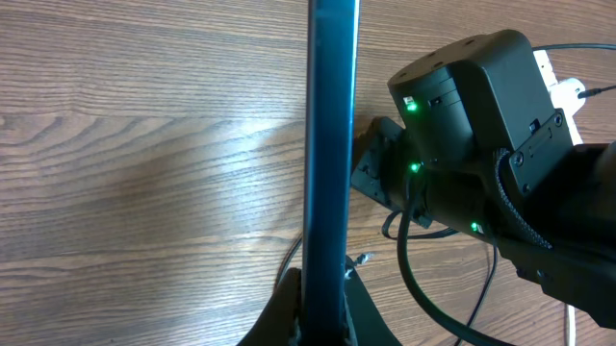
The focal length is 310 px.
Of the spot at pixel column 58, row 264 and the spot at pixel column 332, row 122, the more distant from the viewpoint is the spot at pixel column 58, row 264.
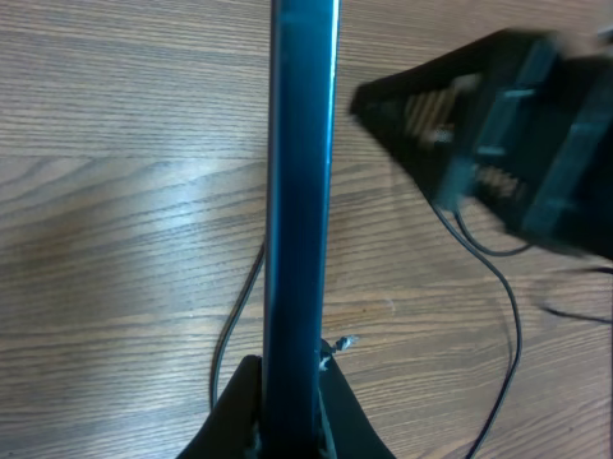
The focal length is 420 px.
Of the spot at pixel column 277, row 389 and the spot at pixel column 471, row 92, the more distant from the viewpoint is the spot at pixel column 471, row 92.
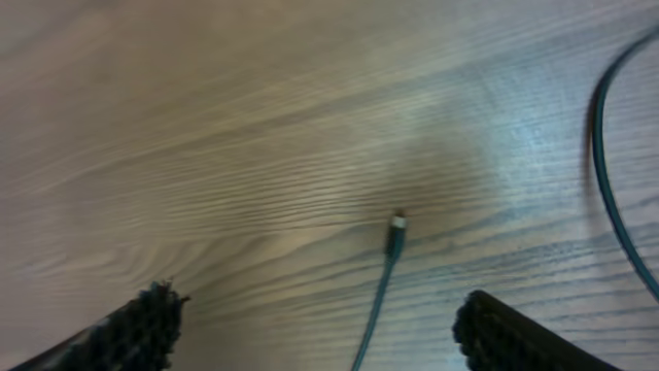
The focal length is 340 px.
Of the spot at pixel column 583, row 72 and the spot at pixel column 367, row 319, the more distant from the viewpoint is the spot at pixel column 367, row 319.
